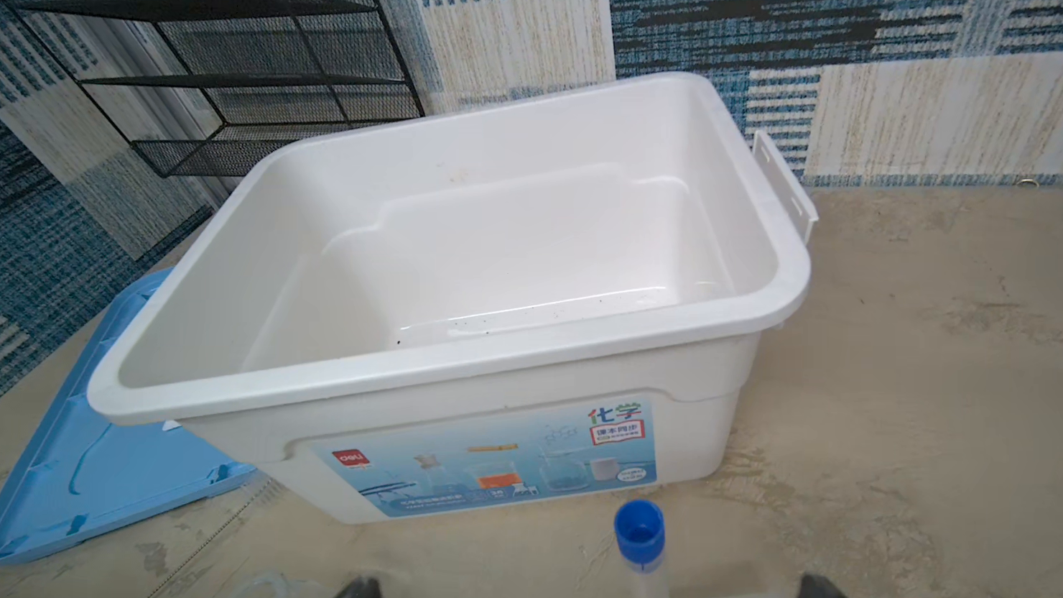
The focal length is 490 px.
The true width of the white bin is 0.321 m.
